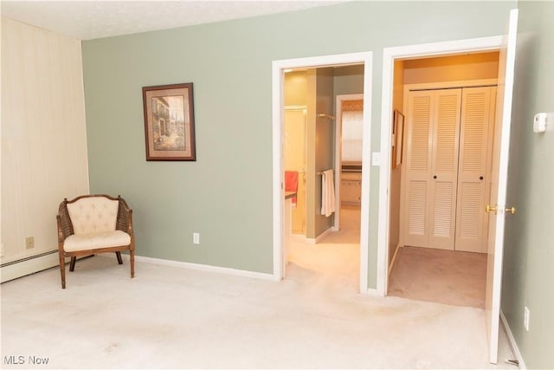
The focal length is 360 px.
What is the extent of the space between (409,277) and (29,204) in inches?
152

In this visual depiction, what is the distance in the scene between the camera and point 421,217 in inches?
184

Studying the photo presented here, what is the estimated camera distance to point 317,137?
4.89 meters

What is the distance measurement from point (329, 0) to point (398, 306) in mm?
2507

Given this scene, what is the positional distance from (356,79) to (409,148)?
132 centimetres

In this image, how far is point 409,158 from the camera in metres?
4.63

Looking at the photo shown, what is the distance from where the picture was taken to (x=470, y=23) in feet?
8.64

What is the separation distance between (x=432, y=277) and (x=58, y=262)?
3.91 meters

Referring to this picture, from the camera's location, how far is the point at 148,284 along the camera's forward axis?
11.1 feet

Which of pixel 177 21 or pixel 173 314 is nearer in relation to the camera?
pixel 173 314

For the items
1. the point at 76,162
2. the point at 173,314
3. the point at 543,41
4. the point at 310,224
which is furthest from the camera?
the point at 310,224

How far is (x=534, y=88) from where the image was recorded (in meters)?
2.05

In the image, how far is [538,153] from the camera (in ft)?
6.32

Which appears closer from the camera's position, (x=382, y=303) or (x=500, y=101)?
(x=500, y=101)

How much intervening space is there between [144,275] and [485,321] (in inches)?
119

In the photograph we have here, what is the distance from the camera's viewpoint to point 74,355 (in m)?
2.24

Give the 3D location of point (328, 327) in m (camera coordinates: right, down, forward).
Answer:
(0.36, 1.00, 2.56)

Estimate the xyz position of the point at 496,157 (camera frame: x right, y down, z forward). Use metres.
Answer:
(1.40, -0.18, 2.32)

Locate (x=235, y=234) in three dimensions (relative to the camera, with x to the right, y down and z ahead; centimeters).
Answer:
(-41, 49, 361)

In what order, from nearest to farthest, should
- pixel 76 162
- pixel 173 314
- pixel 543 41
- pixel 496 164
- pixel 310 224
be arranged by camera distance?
pixel 543 41 < pixel 496 164 < pixel 173 314 < pixel 76 162 < pixel 310 224

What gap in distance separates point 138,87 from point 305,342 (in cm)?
305

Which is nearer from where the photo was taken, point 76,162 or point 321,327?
point 321,327

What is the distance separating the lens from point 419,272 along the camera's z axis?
12.1 ft
